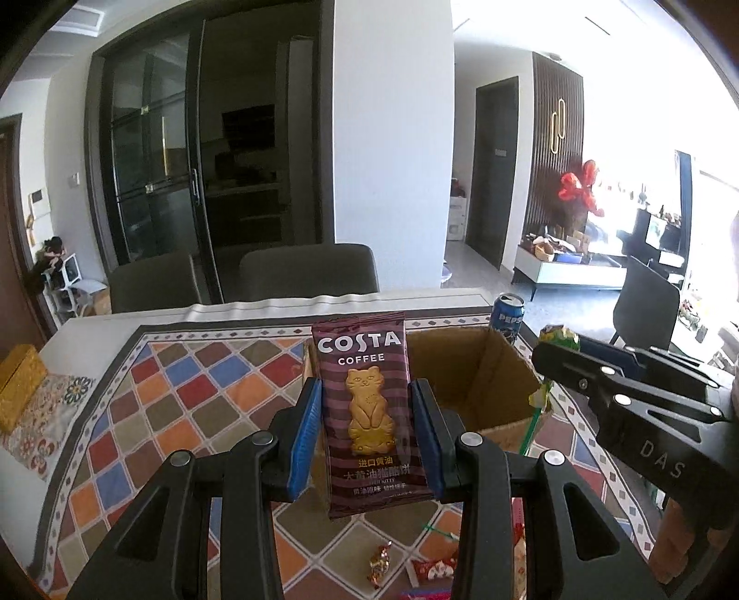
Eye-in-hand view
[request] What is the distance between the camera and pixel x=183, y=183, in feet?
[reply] 4.0
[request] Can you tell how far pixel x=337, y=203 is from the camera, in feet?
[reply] 4.3
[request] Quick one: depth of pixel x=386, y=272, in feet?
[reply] 5.0
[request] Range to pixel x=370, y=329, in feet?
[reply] 0.4
